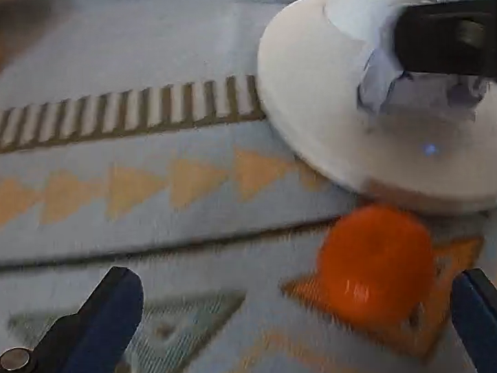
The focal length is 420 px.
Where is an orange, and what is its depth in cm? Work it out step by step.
Location: (375, 260)
Opposite edges: (373, 205), (379, 324)
Size in the image = √((379 − 373)² + (324 − 205)²) = 119 px
True size ≈ 3.7 cm
Depth = focal length × true size / size in the image = 420 × 3.7 / 119 = 13.1 cm
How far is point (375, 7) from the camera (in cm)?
19.1
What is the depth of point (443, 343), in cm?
13.0
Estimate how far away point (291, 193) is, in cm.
16.3
